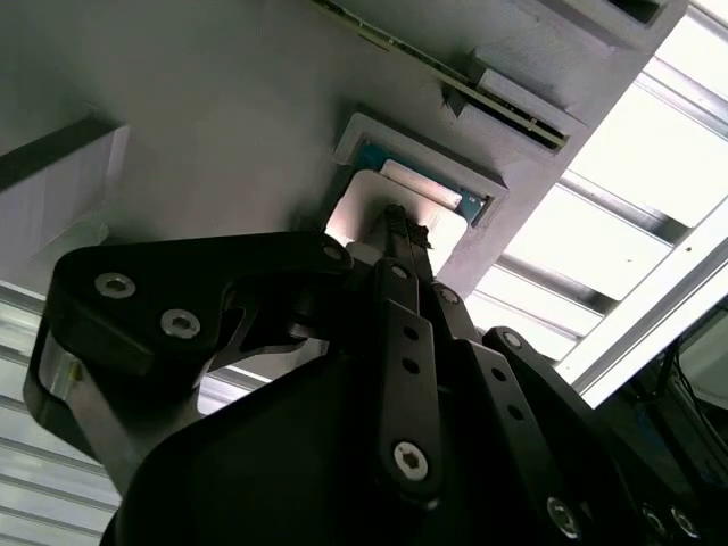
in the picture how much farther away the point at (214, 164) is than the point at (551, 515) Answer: approx. 97 millimetres
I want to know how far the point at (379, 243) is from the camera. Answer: approx. 144 millimetres
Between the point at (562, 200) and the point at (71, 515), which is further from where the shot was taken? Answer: the point at (71, 515)
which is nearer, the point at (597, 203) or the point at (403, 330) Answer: the point at (403, 330)
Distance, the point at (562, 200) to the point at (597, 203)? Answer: approx. 14 millimetres
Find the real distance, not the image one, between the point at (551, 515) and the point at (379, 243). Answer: approx. 94 millimetres
